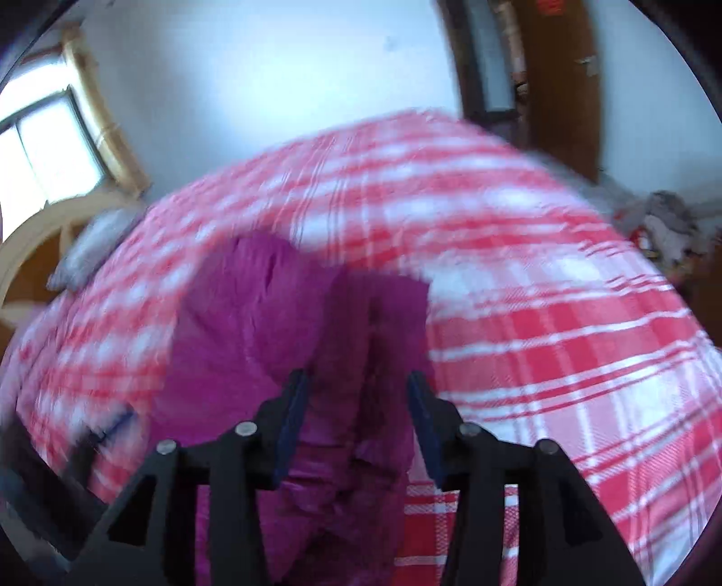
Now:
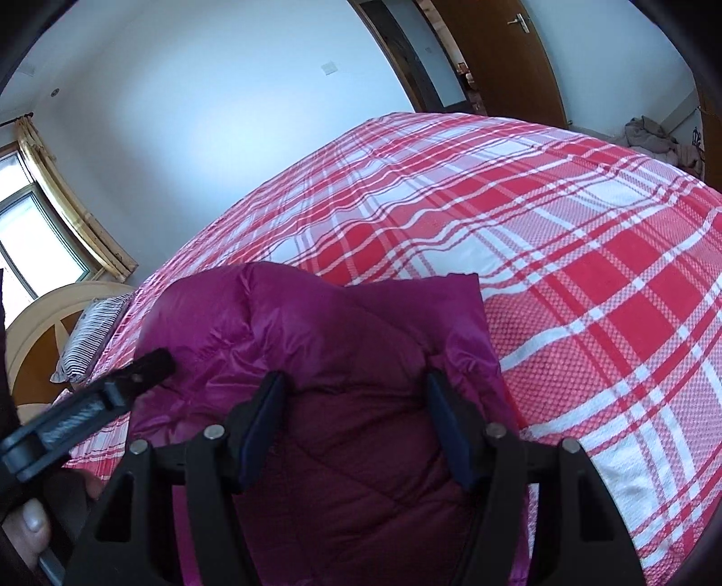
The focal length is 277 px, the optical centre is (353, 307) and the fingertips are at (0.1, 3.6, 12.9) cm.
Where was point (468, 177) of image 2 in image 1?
[477, 213]
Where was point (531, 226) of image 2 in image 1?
[504, 272]
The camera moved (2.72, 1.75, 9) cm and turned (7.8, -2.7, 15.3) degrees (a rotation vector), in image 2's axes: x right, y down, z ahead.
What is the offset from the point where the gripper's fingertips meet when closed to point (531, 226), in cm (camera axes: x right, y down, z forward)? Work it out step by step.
Same point in image 1: (504, 272)
Lens distortion: too large to triangulate
Estimated depth ≈ 16.7 cm
Right of the camera ≈ 13.2 cm
Down from the camera ≈ -6.0 cm
Offset = (right, down, depth) − fingertips = (13.2, -6.0, 16.7) − (0.1, 3.6, 12.9) = (13.1, -9.6, 3.8) cm
Between the fingers? no
